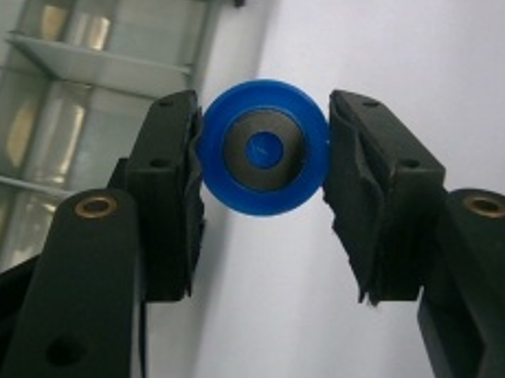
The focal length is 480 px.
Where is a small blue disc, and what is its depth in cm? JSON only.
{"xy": [262, 148], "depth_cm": 9.5}
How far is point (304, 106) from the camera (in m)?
0.095
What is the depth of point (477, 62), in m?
0.205
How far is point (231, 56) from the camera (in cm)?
20.8
